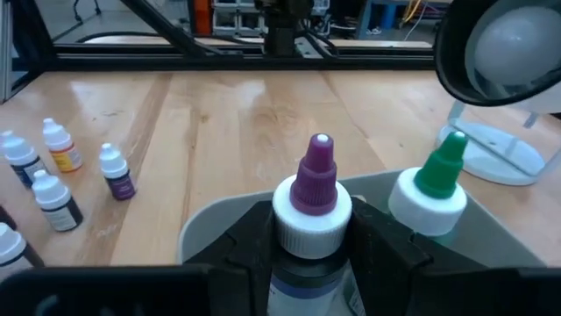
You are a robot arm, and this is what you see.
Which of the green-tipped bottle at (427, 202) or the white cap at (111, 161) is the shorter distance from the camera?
green-tipped bottle

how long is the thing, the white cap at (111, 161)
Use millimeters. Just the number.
26

